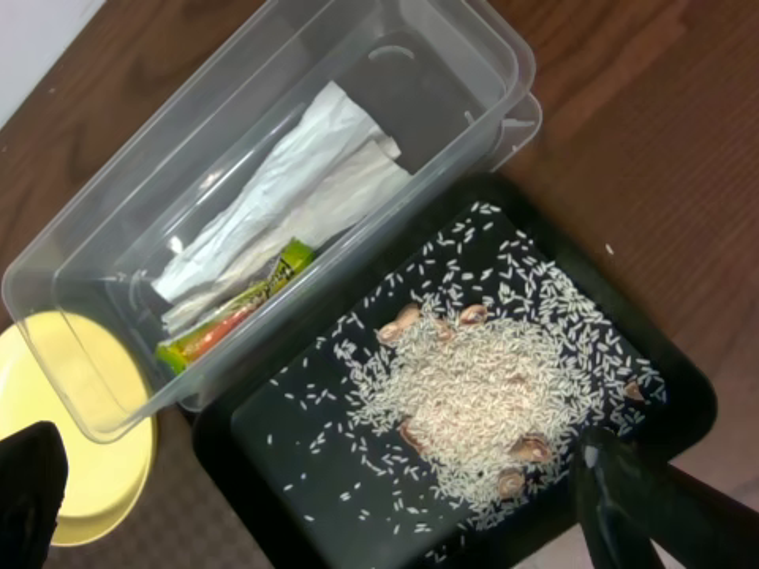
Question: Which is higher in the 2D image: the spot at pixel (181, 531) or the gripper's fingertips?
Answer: The gripper's fingertips

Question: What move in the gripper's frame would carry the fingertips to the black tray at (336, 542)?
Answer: 1.6 cm right; 24.2 cm down; 17.7 cm forward

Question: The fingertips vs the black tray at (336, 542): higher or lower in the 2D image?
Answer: Higher

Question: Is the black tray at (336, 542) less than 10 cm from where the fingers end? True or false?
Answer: False

